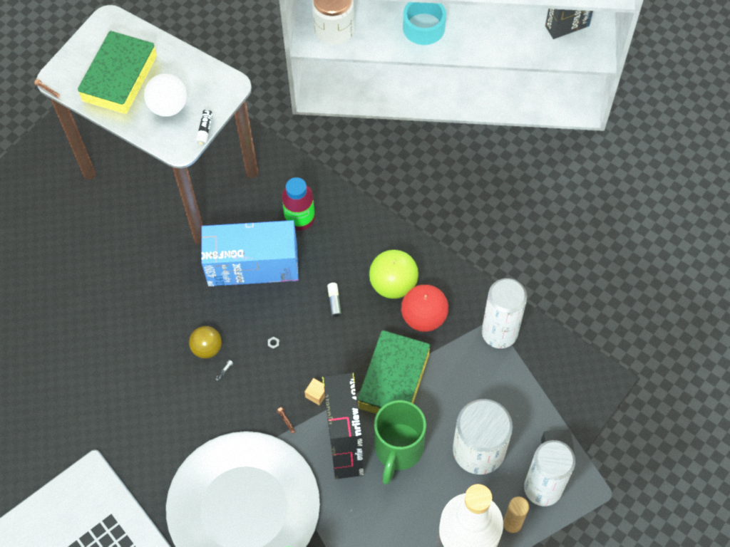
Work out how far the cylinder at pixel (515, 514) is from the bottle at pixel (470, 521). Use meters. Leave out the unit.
0.18
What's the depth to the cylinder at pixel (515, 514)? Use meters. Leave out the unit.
1.59
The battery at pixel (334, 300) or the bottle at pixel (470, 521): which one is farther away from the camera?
battery
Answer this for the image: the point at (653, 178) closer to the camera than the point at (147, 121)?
no
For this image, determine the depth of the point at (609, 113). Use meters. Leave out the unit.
2.80
